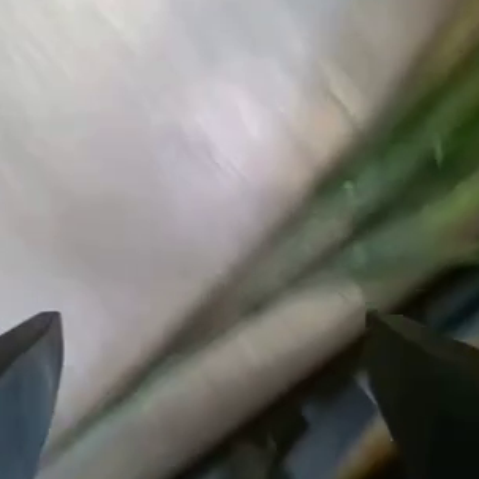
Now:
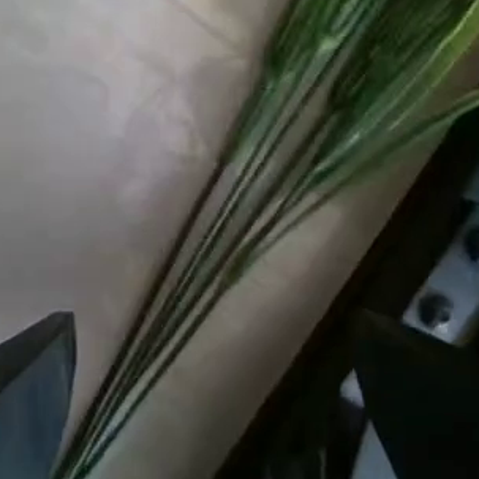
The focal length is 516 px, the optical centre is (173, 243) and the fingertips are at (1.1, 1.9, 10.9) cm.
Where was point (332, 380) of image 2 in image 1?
[300, 402]
